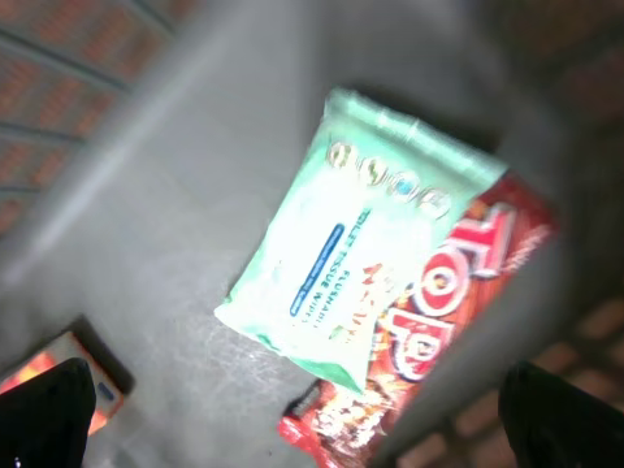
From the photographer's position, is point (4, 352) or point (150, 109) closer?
point (150, 109)

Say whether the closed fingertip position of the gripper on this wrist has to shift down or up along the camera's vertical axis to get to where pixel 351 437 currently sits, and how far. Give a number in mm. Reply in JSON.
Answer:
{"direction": "down", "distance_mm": 72}

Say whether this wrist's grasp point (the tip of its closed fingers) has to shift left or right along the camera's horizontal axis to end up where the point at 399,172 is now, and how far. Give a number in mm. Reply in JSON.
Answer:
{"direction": "right", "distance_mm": 45}

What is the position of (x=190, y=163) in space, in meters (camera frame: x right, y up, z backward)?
(-0.065, 0.038, -0.221)

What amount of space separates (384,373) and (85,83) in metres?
0.192

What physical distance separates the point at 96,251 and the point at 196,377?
0.092 m

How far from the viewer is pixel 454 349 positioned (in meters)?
0.218

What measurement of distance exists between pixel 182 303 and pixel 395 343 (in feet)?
0.386

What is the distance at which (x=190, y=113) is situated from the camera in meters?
0.217

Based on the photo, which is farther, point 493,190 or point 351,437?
point 351,437

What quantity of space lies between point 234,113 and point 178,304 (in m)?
0.109

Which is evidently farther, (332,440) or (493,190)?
(332,440)

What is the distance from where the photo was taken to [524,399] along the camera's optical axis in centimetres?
8.7

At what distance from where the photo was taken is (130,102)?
210mm

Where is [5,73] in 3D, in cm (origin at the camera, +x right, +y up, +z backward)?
(-10.9, 5.7, -14.4)

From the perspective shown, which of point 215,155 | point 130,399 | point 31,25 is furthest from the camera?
point 130,399

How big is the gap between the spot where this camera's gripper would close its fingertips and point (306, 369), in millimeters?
120

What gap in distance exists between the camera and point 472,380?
21.7 cm

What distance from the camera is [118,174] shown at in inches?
8.86

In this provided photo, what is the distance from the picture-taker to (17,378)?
0.713 ft

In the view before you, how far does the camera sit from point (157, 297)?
0.771ft

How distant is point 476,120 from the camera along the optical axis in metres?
0.206

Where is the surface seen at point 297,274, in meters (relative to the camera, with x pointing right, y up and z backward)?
(-0.007, -0.020, -0.202)

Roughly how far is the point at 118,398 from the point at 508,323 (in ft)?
0.709

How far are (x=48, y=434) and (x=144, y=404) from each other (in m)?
0.183

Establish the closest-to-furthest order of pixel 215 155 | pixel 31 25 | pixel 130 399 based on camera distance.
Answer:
pixel 31 25, pixel 215 155, pixel 130 399

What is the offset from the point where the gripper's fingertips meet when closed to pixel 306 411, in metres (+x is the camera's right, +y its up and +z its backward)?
(0.002, -0.062, -0.132)
